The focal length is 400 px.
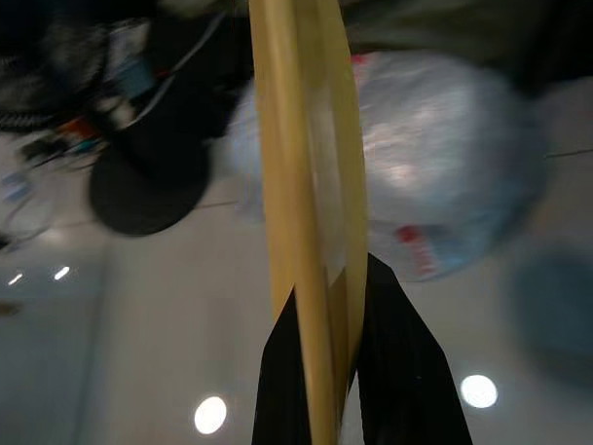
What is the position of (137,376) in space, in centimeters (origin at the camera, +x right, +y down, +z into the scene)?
(-32.8, 31.8, 81.7)

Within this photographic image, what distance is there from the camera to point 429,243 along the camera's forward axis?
0.672m

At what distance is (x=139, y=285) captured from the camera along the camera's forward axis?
0.872 meters

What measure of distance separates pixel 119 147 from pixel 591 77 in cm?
105.1

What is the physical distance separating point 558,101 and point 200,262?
0.868m

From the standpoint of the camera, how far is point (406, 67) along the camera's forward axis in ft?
1.731

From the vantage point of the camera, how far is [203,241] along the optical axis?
86.2 cm

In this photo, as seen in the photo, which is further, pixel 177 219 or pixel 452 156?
pixel 177 219

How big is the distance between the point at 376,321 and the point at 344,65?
54 millimetres

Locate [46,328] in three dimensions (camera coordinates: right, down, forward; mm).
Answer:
(-567, 240, 895)

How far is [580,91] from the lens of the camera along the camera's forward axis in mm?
870

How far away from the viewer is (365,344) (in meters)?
0.071

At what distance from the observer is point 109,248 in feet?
3.028

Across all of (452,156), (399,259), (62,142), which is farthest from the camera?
(62,142)

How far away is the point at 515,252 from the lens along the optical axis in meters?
0.758

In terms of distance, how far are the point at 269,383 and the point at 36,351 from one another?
1.036 metres

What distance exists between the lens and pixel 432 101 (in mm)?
505

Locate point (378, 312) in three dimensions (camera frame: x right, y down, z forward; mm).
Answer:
(15, 17, 74)

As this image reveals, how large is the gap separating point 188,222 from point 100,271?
0.785 feet

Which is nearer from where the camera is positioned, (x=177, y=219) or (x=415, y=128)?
(x=415, y=128)

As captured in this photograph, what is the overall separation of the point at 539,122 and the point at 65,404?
1.195 m

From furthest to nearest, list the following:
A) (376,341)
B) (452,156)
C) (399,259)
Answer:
(399,259) → (452,156) → (376,341)

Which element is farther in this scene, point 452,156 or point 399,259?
point 399,259
